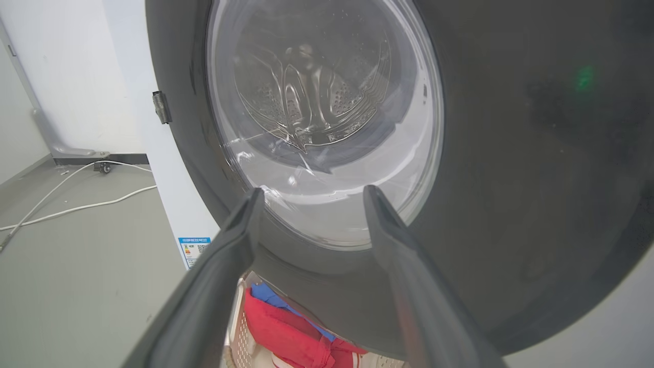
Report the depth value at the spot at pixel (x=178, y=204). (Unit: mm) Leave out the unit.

496

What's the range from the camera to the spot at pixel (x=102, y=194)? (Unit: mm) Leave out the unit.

881

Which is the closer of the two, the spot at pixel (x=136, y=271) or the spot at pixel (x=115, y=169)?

spot at pixel (x=136, y=271)

